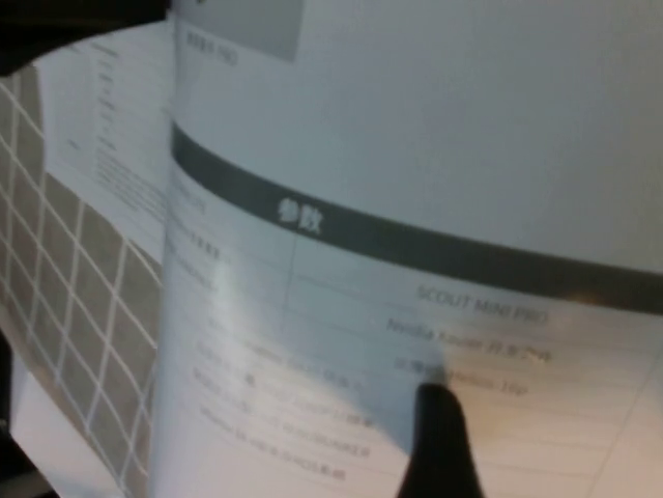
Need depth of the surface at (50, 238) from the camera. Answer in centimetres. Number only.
42.1

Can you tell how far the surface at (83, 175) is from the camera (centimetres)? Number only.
36.6

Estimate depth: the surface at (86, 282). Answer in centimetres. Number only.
39.2

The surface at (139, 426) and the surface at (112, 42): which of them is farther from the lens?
surface at (139, 426)

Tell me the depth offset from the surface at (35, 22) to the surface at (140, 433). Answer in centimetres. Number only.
13.0

